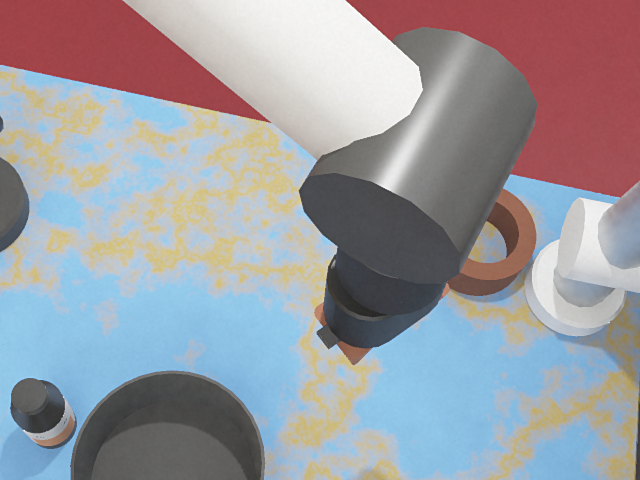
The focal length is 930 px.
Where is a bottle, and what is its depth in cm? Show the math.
Position in the image: (42, 413)
Edges: (23, 430), (61, 395)
Size in pixels = sqrt((61 - 23)**2 + (430 - 395)**2) = 52 px
Physical size ~ 4.5 cm
Depth = focal length * physical size / size in pixels = 930 * 4.5 / 52 = 80.5 cm
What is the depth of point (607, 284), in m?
0.897
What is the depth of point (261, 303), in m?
0.985
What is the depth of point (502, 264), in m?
0.975
